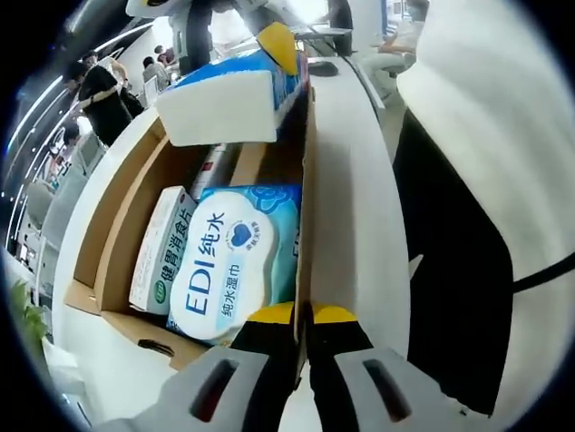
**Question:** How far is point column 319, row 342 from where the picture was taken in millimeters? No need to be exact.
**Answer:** 64 mm

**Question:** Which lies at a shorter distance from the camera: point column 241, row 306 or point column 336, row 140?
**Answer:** point column 241, row 306

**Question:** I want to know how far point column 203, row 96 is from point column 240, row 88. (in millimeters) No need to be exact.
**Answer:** 27 mm

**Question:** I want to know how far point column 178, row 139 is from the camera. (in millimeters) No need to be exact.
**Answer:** 127 mm

